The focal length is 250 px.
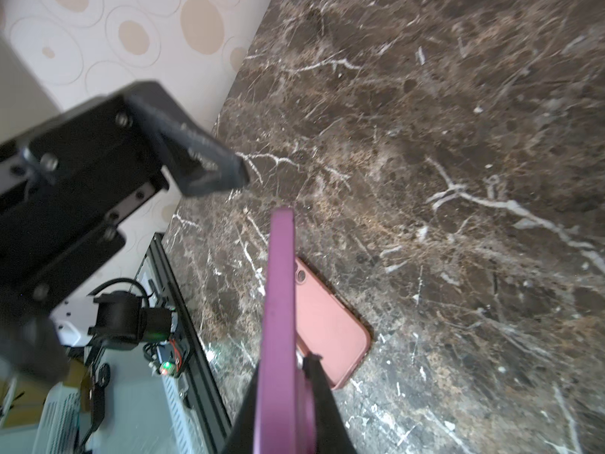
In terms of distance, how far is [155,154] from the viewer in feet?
0.517

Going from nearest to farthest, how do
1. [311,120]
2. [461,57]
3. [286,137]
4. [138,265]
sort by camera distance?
[461,57] < [311,120] < [286,137] < [138,265]

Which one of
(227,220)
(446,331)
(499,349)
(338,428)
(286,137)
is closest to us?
(338,428)

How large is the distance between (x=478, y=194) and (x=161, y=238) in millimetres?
744

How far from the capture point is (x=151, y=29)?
1.772ft

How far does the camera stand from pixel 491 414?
19.5 centimetres

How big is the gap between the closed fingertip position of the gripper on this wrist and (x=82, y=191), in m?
0.139

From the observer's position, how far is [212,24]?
0.605 m

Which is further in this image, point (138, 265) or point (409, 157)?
point (138, 265)

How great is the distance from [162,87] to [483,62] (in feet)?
0.965

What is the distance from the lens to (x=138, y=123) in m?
0.142

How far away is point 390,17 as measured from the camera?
351 millimetres

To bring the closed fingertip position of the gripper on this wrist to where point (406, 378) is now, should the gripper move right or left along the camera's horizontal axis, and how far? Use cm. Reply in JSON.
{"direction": "right", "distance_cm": 9.9}

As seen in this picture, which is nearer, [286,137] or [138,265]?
[286,137]

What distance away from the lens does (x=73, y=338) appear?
14.38 inches

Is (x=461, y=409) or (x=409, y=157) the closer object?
(x=461, y=409)

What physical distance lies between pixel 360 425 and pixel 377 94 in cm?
35.1

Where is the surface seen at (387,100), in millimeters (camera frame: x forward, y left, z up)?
(320, -105, 147)

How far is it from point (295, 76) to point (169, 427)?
633mm

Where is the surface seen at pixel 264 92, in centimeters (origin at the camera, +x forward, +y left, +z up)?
(51.8, 8.0, 25.9)

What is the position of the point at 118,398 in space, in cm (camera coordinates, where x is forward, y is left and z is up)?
(60.9, 45.9, -40.0)

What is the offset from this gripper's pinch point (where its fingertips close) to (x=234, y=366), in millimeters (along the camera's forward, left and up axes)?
(285, 97, -148)

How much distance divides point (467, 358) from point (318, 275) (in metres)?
0.163

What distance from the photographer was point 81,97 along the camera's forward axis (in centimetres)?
51.5

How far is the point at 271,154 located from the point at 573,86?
0.361m

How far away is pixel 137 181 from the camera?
6.15 inches

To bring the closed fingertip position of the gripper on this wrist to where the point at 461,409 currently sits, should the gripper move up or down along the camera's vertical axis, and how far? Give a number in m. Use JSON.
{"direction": "down", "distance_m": 0.083}
